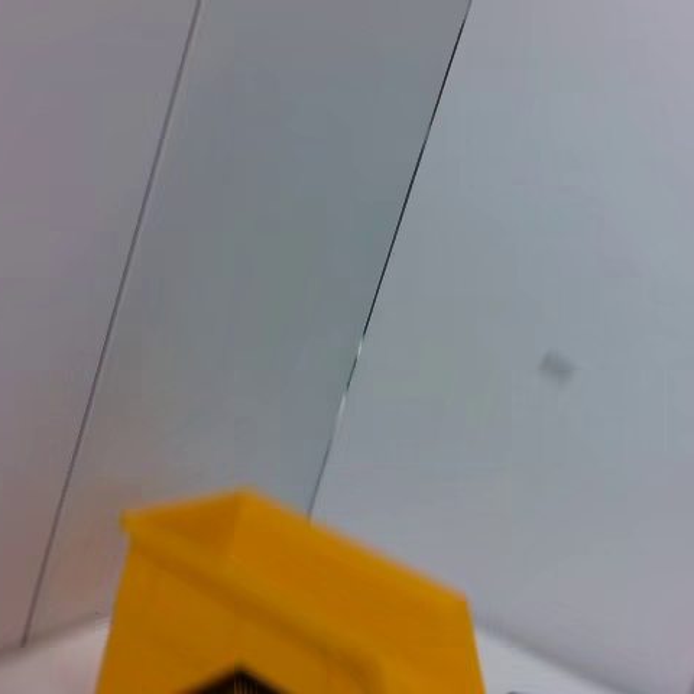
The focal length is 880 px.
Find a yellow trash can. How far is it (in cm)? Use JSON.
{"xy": [284, 607], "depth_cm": 48.3}
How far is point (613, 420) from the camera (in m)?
0.823
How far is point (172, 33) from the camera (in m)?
0.517
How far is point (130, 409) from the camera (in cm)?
60.5
